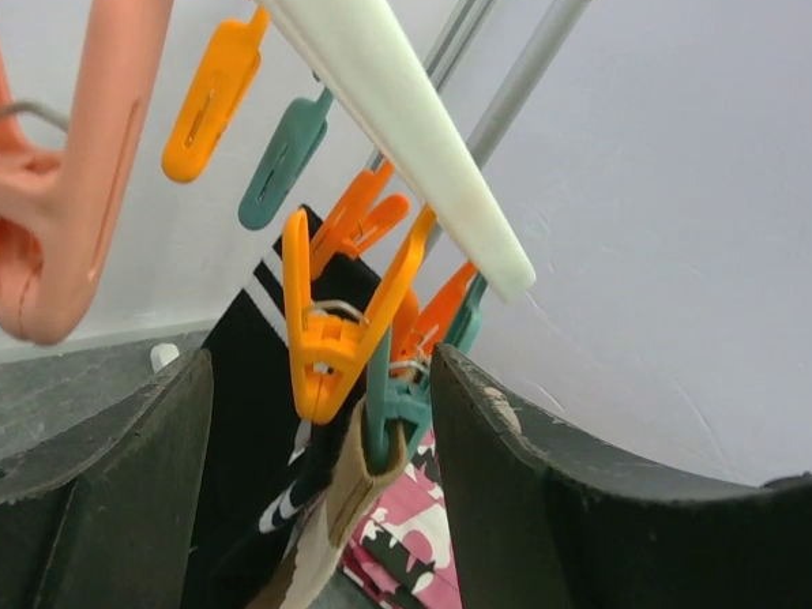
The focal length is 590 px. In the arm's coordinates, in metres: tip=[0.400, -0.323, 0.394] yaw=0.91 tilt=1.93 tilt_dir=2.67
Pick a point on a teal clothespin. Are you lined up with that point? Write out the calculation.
Teal clothespin: at (379, 414)
Going straight down, the gripper lands at: (320, 360)
Gap right in the picture: about 0.026 m
Gap up in the picture: about 0.010 m (measured parallel to the ground, though from here the point appears below the landing spot)
Picture right, in the arm's axes = (cos(yaw), sin(yaw)) = (cos(0.91), sin(0.91)) = (0.614, 0.790)
Picture up, in the arm's axes = (-sin(yaw), cos(yaw)) = (-0.790, 0.614)
Move = gap right * picture right + gap up * picture up = 0.026 * (0.614, 0.790) + 0.010 * (-0.790, 0.614) = (0.008, 0.027) m
Target = tip + move = (0.400, -0.323) + (0.008, 0.027) = (0.408, -0.296) m
Length of the move = sqrt(0.008^2 + 0.027^2) = 0.028 m
Lined up (within 0.02 m)? 0.028 >= 0.02, so no
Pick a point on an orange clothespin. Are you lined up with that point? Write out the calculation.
Orange clothespin: at (330, 327)
Going straight down, the gripper lands at: (320, 360)
Gap right in the picture: about 0.001 m
Gap up in the picture: about 0.010 m
Picture right, in the arm's axes = (cos(yaw), sin(yaw)) = (cos(0.91), sin(0.91)) = (0.614, 0.790)
Picture up, in the arm's axes = (-sin(yaw), cos(yaw)) = (-0.790, 0.614)
Move = gap right * picture right + gap up * picture up = 0.001 * (0.614, 0.790) + 0.010 * (-0.790, 0.614) = (-0.007, 0.007) m
Target = tip + move = (0.400, -0.323) + (-0.007, 0.007) = (0.393, -0.316) m
Length of the move = sqrt((-0.007)^2 + 0.007^2) = 0.010 m
Lined up (within 0.02 m)? 0.010 < 0.02, so yes
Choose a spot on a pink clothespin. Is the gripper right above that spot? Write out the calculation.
Pink clothespin: at (40, 191)
Going straight down, the gripper lands at: (320, 360)
Gap right in the picture: about -0.060 m
Gap up in the picture: about -0.049 m (measured parallel to the ground, though from here the point appears above the landing spot)
Picture right, in the arm's axes = (cos(yaw), sin(yaw)) = (cos(0.91), sin(0.91)) = (0.614, 0.790)
Picture up, in the arm's axes = (-sin(yaw), cos(yaw)) = (-0.790, 0.614)
Move = gap right * picture right + gap up * picture up = -0.060 * (0.614, 0.790) + (-0.049) * (-0.790, 0.614) = (0.002, -0.077) m
Target = tip + move = (0.400, -0.323) + (0.002, -0.077) = (0.402, -0.400) m
Length of the move = sqrt(0.002^2 + (-0.077)^2) = 0.077 m
Lined up (within 0.02 m)? 0.077 >= 0.02, so no
